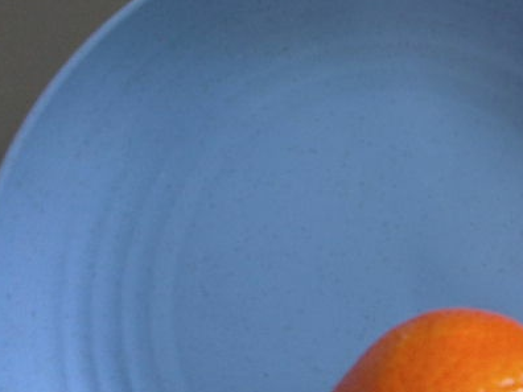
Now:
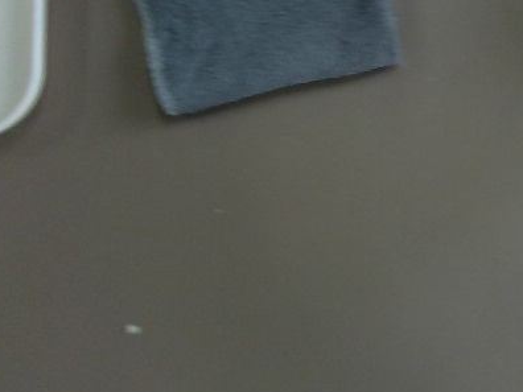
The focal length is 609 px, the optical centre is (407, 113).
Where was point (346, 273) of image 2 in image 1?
out of view
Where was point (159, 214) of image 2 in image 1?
out of view
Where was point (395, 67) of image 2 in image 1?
out of view
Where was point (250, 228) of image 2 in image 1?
out of view
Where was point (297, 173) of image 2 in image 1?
out of view
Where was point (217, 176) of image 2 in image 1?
out of view
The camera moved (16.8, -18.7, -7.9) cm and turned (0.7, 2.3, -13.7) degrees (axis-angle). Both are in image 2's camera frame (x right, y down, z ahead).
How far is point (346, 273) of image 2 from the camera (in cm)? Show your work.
Same point in image 1: out of view, so can't triangulate
Depth by eye ≈ 29.6 cm
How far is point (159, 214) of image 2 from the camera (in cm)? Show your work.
Same point in image 1: out of view, so can't triangulate
Depth by eye ≈ 29.4 cm
